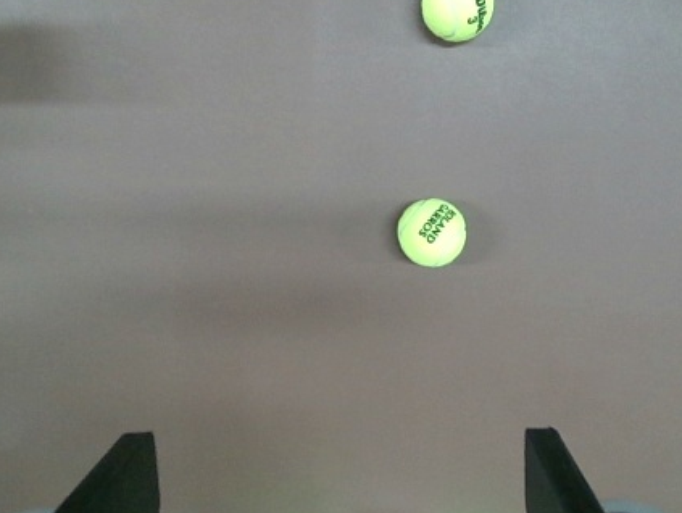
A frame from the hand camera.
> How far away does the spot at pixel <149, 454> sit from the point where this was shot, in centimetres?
Roughly 15.4 cm
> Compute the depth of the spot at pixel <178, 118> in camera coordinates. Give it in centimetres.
Roughly 65.6 cm
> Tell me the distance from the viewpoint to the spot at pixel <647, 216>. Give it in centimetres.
Roughly 62.3 cm
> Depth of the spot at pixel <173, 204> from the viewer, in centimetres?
Roughly 68.1 cm
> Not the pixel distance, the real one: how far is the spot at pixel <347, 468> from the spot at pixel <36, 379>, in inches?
Roughly 14.8 in
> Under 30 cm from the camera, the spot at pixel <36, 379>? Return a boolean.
False
